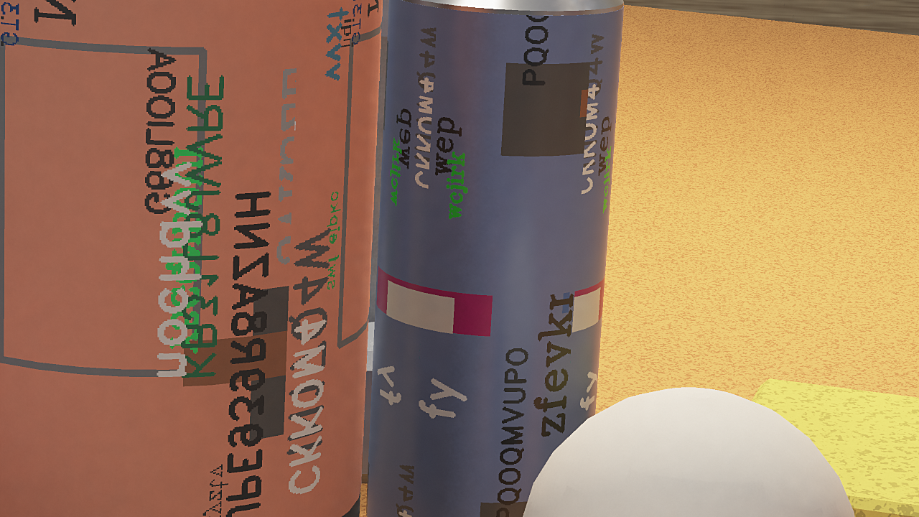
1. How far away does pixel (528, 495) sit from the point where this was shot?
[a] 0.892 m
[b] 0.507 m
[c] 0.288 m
b
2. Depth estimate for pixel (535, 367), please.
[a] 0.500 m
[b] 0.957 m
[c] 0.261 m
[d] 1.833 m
a
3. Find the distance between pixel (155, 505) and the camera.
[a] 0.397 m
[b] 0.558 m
a
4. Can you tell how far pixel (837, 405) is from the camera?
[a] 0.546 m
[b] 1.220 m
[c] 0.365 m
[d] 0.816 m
a
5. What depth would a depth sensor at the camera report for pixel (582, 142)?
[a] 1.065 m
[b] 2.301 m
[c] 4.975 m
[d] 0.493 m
d
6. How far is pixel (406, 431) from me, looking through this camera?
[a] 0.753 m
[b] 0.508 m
b
